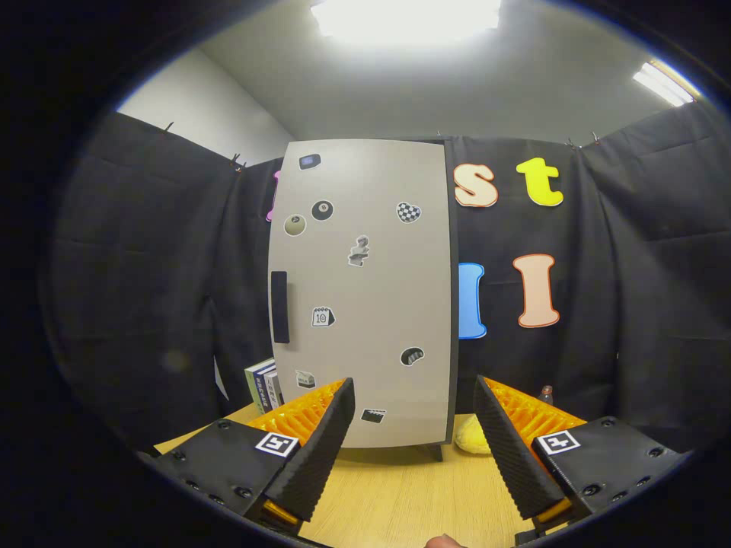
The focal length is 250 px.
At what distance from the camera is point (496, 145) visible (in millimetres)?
846

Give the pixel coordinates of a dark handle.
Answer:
(279,307)

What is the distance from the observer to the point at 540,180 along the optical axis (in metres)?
0.758

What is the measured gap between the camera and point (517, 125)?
1.494m

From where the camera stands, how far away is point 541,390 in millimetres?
683

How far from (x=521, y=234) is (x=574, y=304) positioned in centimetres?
36.8

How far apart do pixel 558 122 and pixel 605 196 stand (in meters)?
1.474

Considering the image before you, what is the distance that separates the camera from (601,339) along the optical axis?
1.879 feet

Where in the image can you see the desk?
(412,495)

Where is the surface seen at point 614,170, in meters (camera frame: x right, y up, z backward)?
(0.910, 0.499, -0.506)

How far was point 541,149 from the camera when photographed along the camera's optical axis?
0.758m

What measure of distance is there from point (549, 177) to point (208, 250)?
162.2 cm

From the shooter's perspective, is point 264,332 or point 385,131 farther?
point 385,131

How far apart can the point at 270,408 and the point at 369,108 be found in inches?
95.87

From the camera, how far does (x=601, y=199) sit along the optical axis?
0.604 metres

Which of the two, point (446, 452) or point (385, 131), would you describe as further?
point (385, 131)

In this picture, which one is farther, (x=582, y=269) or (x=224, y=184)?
(x=224, y=184)

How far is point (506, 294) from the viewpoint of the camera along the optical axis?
31.17 inches

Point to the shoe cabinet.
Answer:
(362,293)

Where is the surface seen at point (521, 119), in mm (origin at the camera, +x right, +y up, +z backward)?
(1202, 1561, -1401)
